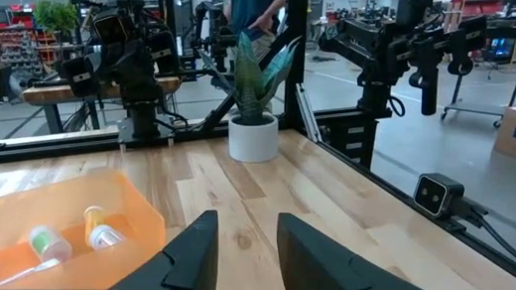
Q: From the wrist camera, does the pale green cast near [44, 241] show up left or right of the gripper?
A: left
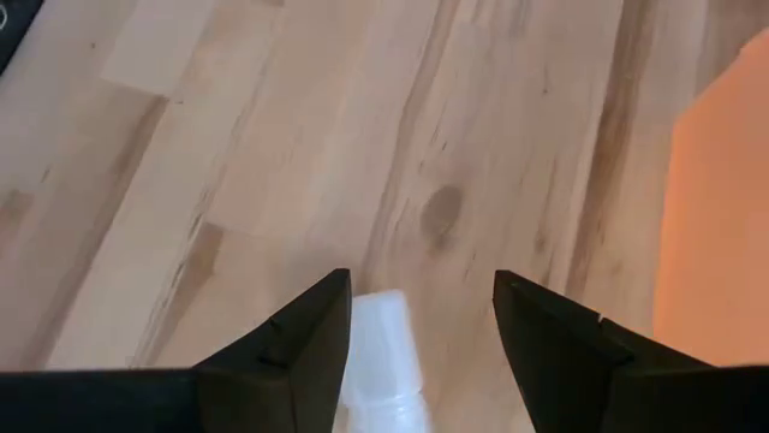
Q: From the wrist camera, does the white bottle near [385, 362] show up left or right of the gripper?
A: left
